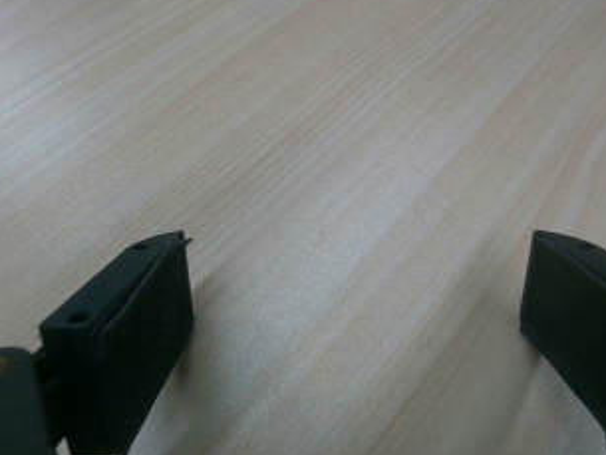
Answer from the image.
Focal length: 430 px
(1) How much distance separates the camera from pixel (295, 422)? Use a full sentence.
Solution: The estimated depth of pixel (295, 422) from the camera is 9.5cm.
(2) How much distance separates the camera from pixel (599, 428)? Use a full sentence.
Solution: The estimated depth of pixel (599, 428) from the camera is 9.1cm.
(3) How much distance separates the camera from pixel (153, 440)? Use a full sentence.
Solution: The estimated depth of pixel (153, 440) from the camera is 9.4cm.
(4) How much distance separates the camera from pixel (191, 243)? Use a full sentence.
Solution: The estimated depth of pixel (191, 243) from the camera is 11.6cm.
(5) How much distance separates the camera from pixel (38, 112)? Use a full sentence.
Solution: The estimated depth of pixel (38, 112) from the camera is 14.0cm.
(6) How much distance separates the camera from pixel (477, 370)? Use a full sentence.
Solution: The estimated depth of pixel (477, 370) from the camera is 9.8cm.
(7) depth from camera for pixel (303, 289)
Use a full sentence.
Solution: From where the picture was taken, pixel (303, 289) is about 10.9cm away.
